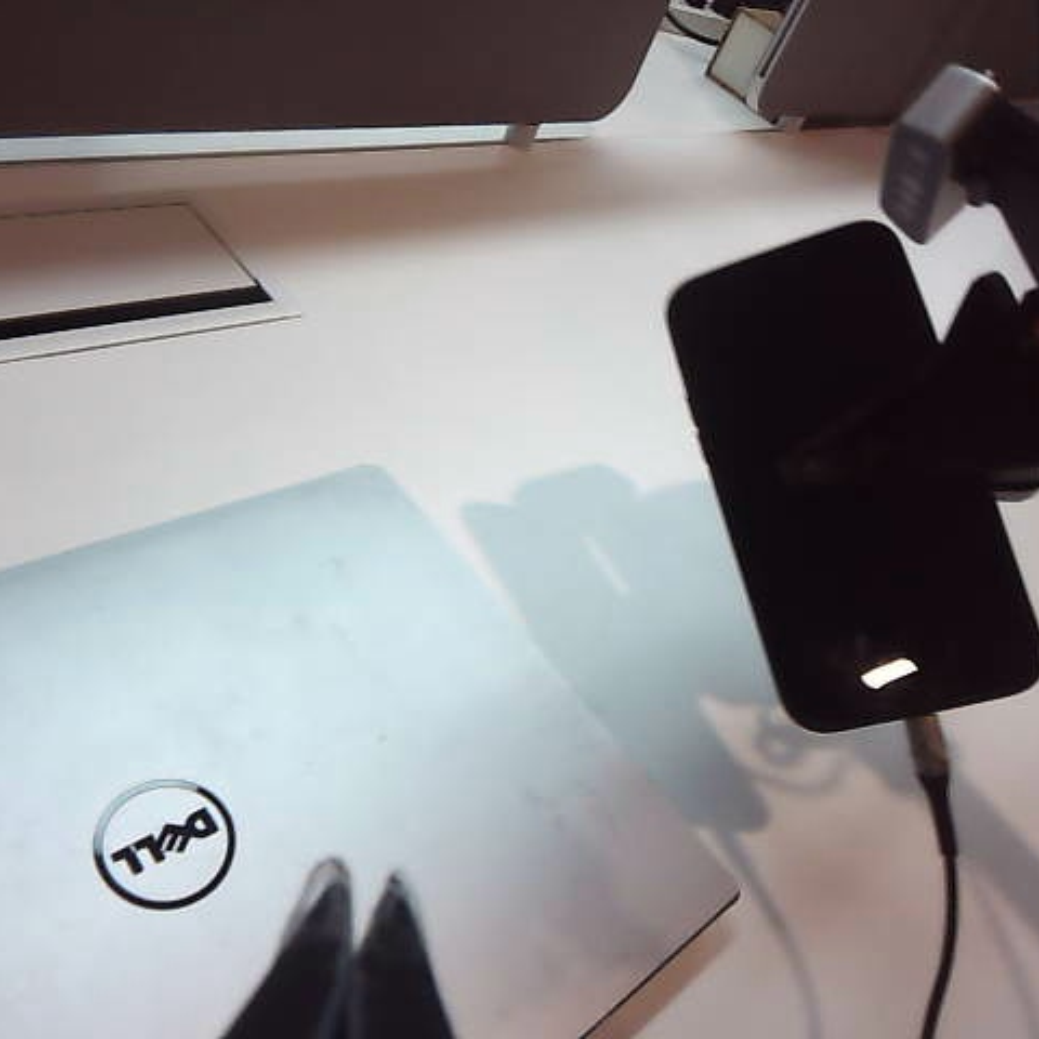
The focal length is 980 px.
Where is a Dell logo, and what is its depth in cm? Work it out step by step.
Position in the image: (163, 838)
Endpoints: (94, 844), (234, 844)
Size in the image = 234 - 94 = 140 px
True size: about 4.0 cm
Depth = focal length * true size / size in the image = 980 * 4.0 / 140 = 28.0 cm
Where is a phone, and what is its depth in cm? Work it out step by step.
Position in the image: (888, 600)
Endpoints: (772, 252), (926, 712)
Size in the image = sqrt((926 - 772)^2 + (712 - 252)^2) = 485 px
True size: about 16.0 cm
Depth = focal length * true size / size in the image = 980 * 16.0 / 485 = 32.3 cm
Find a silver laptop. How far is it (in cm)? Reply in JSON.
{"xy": [53, 784], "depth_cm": 29.1}
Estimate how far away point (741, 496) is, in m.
0.33
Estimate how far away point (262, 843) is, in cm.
30.0
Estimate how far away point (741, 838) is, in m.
0.38
